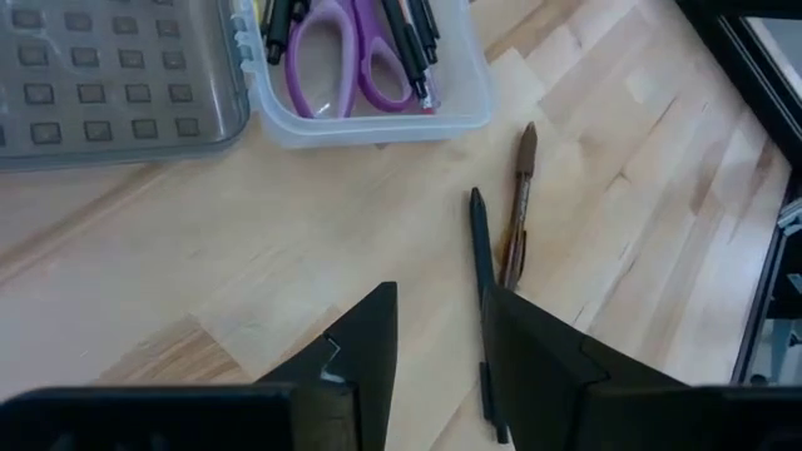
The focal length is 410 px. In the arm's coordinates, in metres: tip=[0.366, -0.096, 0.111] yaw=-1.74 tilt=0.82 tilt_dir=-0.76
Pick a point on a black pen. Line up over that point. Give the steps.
Black pen: at (483, 276)
Going straight down, the gripper lands at: (317, 325)
Offset right in the image ≈ 0.093 m
Offset up in the image ≈ 0.030 m
Image right, in the arm's axes = (cos(yaw), sin(yaw)) = (cos(-1.74), sin(-1.74)) = (-0.168, -0.986)
Image up, in the arm's axes = (-sin(yaw), cos(yaw)) = (0.986, -0.168)
Move = offset right × image right + offset up × image up = 0.093 × (-0.168, -0.986) + 0.030 × (0.986, -0.168) = (0.014, -0.097) m
Target = tip + move = (0.366, -0.096) + (0.014, -0.097) = (0.380, -0.193) m
Length of the move = √(0.014² + (-0.097)²) = 0.098 m
Lined up to begin with (within 0.02 m)? 0.098 ≥ 0.02, so no
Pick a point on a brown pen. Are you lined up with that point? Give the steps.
Brown pen: at (519, 199)
Going straight down, the gripper lands at: (317, 325)
Offset right in the image ≈ 0.125 m
Offset up in the image ≈ 0.083 m
Image right, in the arm's axes = (cos(yaw), sin(yaw)) = (cos(-1.74), sin(-1.74)) = (-0.168, -0.986)
Image up, in the arm's axes = (-sin(yaw), cos(yaw)) = (0.986, -0.168)
Move = offset right × image right + offset up × image up = 0.125 × (-0.168, -0.986) + 0.083 × (0.986, -0.168) = (0.061, -0.137) m
Target = tip + move = (0.366, -0.096) + (0.061, -0.137) = (0.427, -0.233) m
Length of the move = √(0.061² + (-0.137)²) = 0.150 m
Lined up (within 0.02 m)? 0.150 ≥ 0.02, so no
